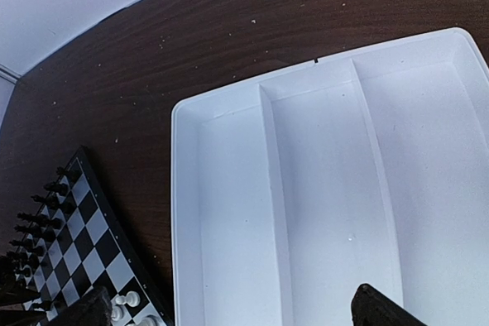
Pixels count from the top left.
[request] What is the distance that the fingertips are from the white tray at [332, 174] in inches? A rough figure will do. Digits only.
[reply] 6
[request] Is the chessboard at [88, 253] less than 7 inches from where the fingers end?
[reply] No.
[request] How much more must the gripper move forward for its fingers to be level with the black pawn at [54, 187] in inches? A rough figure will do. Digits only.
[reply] 9
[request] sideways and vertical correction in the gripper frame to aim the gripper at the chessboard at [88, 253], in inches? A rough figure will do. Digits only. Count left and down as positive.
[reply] (6, 5)
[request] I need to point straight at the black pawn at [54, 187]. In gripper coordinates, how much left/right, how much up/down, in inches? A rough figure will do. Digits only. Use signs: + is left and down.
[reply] (9, 3)
